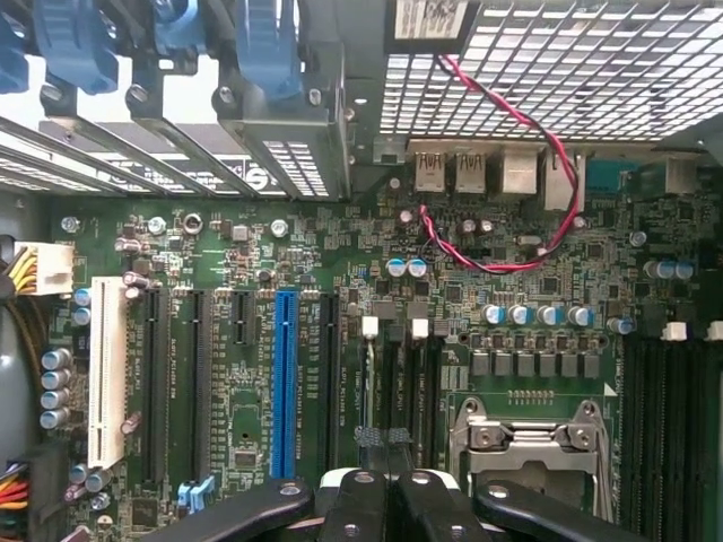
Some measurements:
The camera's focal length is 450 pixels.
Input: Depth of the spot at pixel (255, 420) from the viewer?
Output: About 21.4 cm from the camera.
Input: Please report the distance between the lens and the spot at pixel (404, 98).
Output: The depth is 14.0 cm.
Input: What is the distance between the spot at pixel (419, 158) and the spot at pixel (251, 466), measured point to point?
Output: approx 16.5 cm
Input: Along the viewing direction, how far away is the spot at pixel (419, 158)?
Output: I'd estimate 19.6 cm.
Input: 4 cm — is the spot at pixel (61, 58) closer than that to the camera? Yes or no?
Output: No
